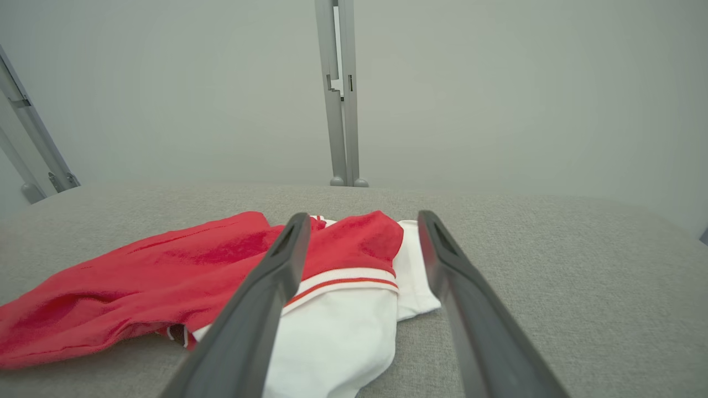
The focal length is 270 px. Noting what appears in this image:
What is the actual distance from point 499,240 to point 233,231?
29.2cm

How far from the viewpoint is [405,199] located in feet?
1.31

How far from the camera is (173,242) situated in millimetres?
298

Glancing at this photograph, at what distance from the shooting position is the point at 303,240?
10.0cm

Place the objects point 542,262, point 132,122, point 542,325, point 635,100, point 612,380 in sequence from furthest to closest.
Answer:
point 132,122 > point 635,100 > point 542,262 > point 542,325 > point 612,380

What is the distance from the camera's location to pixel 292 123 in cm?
71.0

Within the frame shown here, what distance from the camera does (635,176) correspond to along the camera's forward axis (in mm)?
613

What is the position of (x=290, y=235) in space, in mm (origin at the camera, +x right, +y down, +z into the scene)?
(-23, 13, 97)

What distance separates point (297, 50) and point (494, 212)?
21.37 inches

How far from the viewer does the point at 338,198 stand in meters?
0.41

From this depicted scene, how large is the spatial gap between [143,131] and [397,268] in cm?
89.7

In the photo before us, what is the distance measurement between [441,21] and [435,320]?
1.846 ft

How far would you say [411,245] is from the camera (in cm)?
29.0

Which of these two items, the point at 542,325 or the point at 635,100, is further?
the point at 635,100

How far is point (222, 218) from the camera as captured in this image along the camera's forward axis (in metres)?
0.36

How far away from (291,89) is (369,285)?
0.59m

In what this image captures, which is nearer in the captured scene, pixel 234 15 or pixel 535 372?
pixel 535 372

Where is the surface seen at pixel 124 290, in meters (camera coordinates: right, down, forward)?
(-0.195, 0.079, 0.225)

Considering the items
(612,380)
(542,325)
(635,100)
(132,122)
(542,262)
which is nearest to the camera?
(612,380)

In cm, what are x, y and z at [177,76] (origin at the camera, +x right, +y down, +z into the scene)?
(-45.8, -31.4, 69.6)

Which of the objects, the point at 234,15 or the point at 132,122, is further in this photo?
the point at 132,122

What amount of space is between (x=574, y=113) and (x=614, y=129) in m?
0.10

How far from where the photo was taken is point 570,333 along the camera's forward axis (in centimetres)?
20.6
